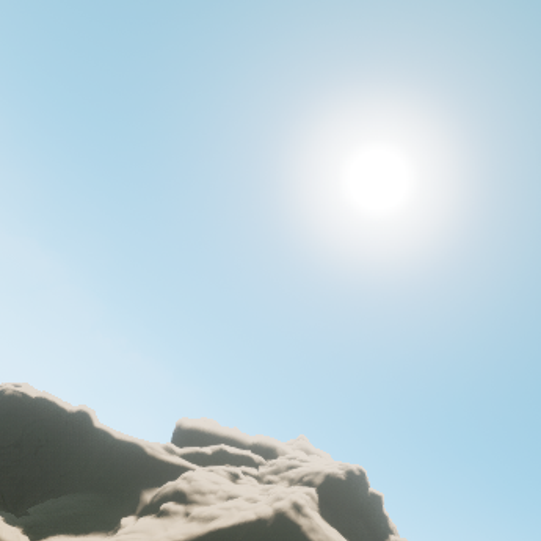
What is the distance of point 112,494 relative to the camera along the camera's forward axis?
1922 inches

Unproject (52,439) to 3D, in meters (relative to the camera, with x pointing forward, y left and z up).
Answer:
(53.73, 22.05, -17.81)

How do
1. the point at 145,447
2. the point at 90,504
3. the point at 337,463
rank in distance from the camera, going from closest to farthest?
the point at 90,504, the point at 145,447, the point at 337,463

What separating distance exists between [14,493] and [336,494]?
31957mm

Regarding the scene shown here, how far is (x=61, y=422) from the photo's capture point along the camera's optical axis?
181 feet

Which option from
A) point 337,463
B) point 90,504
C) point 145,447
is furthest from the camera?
point 337,463

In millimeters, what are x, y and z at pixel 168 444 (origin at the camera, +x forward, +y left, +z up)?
(55392, 10959, -19407)

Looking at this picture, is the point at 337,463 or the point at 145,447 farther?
the point at 337,463

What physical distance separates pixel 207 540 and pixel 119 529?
7.64 m

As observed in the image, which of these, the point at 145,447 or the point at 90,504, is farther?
the point at 145,447

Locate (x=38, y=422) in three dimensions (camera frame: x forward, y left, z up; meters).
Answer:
(54.78, 23.69, -16.23)

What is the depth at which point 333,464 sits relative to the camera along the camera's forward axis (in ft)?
185

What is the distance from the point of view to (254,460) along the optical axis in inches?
2391

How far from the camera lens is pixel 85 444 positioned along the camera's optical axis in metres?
54.0

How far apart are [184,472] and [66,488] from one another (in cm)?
1142

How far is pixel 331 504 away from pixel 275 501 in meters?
10.1

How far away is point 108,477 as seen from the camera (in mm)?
50672

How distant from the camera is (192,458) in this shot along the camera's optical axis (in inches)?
2211

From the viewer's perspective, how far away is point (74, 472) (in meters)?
52.8

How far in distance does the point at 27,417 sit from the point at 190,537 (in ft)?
83.9

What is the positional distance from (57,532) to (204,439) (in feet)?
104

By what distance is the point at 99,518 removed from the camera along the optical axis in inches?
1709
